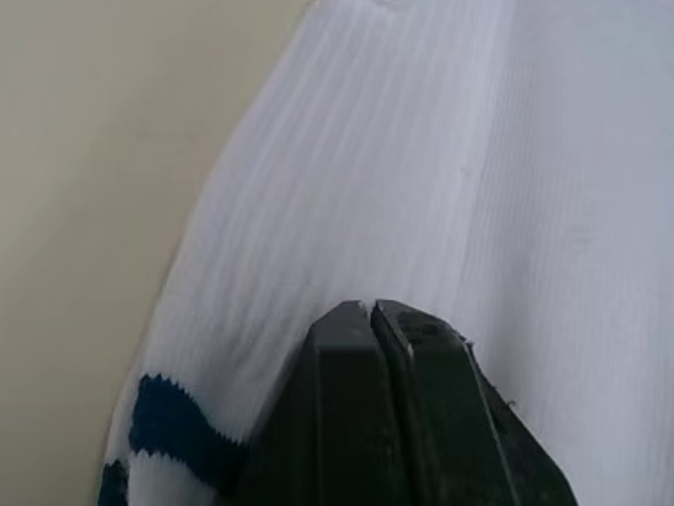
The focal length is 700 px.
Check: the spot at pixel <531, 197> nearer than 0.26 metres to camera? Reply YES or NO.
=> YES
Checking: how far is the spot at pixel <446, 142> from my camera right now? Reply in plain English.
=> It's 0.111 metres away.
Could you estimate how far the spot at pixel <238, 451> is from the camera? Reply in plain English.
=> 0.080 metres from the camera.
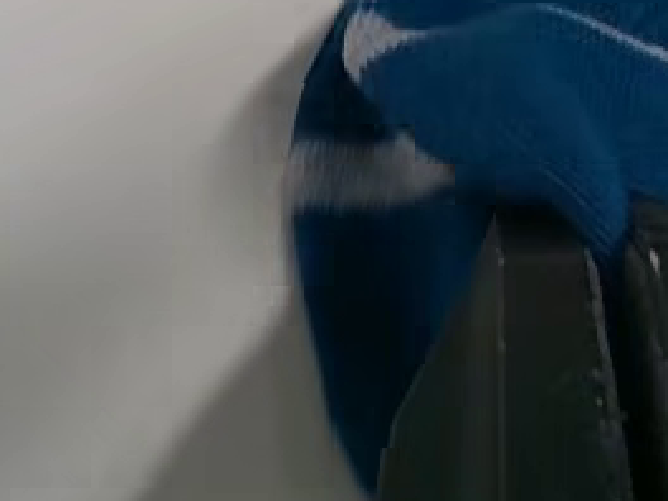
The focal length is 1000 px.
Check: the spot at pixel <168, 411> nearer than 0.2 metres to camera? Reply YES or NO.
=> YES
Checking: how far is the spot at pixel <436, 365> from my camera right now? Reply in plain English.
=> It's 0.072 metres away.
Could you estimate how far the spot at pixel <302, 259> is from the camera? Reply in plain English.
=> 0.122 metres from the camera.
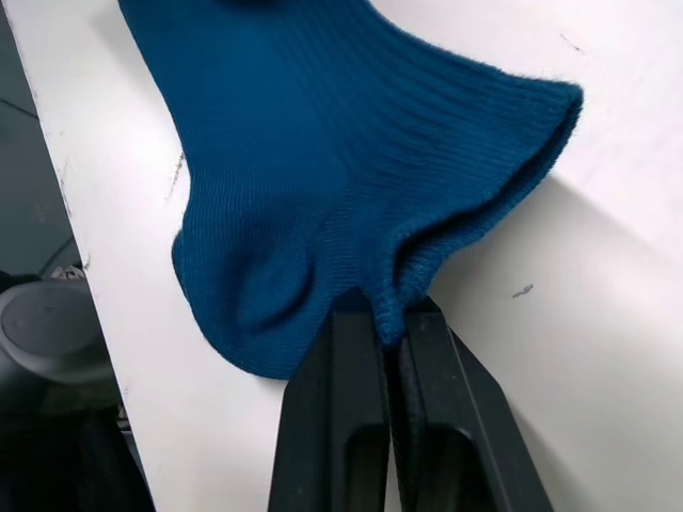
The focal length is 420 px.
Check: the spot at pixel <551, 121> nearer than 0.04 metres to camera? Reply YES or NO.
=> NO
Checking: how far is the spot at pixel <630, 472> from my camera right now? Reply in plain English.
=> It's 0.087 metres away.
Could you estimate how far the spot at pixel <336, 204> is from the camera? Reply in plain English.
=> 0.114 metres from the camera.
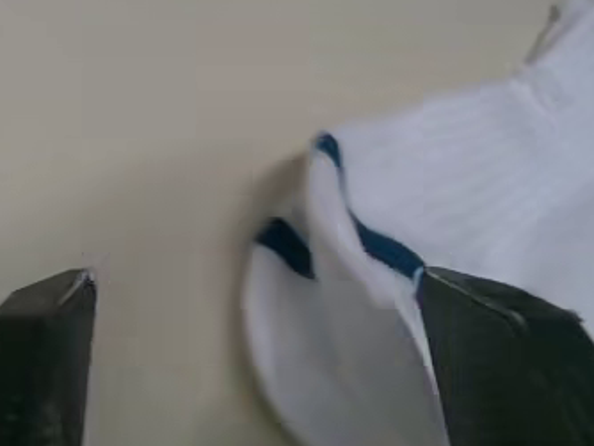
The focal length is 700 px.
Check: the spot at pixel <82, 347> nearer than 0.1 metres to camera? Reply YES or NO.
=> YES
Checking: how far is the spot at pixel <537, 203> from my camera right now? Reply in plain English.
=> It's 0.163 metres away.
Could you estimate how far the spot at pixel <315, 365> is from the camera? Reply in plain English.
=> 0.118 metres from the camera.
